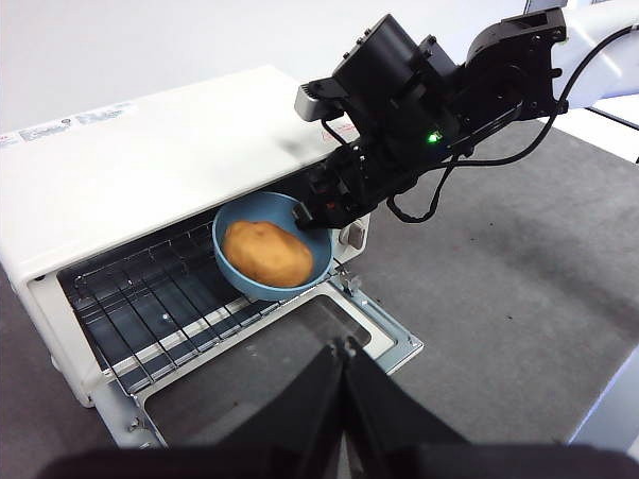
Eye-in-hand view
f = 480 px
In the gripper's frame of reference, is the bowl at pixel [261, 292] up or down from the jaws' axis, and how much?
12.3 cm down
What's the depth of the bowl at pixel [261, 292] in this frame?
45.8 cm
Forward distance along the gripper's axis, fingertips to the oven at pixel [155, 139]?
37.7 cm
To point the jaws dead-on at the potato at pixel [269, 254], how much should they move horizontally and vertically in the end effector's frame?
7.2 cm to the left; 9.2 cm down
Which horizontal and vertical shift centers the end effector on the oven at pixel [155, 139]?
18.3 cm to the left; 1.2 cm up
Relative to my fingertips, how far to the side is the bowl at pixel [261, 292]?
7.8 cm to the left
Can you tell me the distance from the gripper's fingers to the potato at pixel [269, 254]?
35.5 cm
